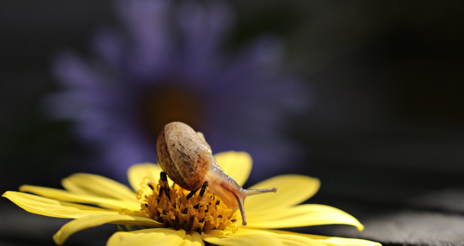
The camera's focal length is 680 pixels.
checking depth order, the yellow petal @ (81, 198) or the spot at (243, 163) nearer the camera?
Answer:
The yellow petal @ (81, 198)
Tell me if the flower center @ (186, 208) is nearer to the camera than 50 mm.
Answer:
Nope
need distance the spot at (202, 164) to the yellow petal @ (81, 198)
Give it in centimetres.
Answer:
Around 2.2 cm
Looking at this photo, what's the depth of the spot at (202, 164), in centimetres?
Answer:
Around 10.5 cm
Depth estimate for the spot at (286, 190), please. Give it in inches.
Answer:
Around 5.0 in
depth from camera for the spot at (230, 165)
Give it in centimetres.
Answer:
Around 13.5 cm
